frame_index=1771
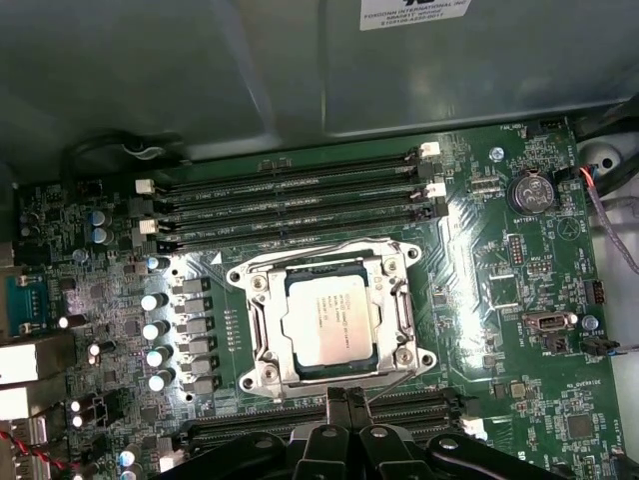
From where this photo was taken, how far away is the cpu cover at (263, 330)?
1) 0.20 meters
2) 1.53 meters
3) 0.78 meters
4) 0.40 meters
1)
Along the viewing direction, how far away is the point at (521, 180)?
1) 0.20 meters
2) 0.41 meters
1)
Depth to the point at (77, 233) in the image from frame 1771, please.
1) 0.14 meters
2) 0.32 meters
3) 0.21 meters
3)
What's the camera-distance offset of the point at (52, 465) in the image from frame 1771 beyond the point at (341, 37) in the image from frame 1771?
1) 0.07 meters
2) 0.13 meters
1)
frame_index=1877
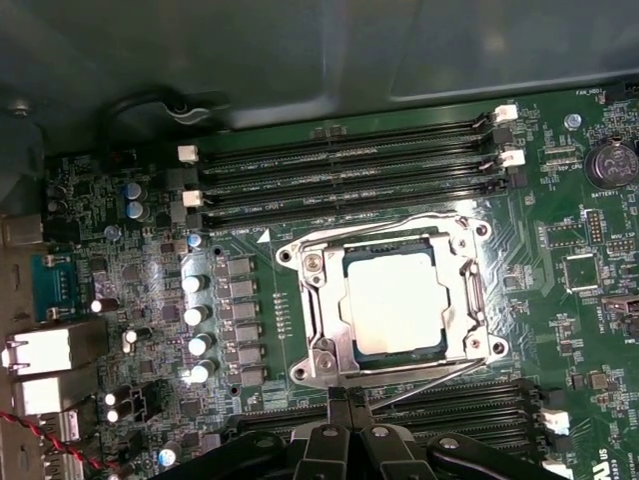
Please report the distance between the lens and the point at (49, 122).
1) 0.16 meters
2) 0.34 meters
1)
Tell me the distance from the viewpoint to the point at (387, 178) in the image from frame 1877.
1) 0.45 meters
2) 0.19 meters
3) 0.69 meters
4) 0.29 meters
2)
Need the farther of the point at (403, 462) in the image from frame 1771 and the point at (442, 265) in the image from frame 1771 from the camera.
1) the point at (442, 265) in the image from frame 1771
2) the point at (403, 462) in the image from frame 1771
1)
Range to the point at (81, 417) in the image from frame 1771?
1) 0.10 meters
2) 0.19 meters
2)
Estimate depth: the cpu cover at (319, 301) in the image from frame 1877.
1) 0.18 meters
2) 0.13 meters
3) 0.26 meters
1)
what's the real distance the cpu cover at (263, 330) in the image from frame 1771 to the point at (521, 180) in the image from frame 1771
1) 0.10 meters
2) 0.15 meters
2)
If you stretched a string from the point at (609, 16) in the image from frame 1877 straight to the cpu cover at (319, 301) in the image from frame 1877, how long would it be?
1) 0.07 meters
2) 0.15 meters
2)
